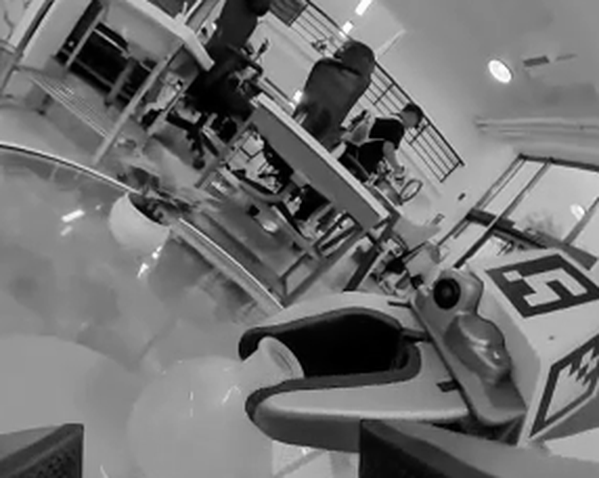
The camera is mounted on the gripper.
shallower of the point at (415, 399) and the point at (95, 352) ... point at (415, 399)
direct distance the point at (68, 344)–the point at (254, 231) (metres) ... 1.437
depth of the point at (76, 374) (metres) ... 0.365
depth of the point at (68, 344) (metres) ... 0.384
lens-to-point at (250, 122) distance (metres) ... 1.249
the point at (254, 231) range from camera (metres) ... 1.803
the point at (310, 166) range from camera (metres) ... 1.311
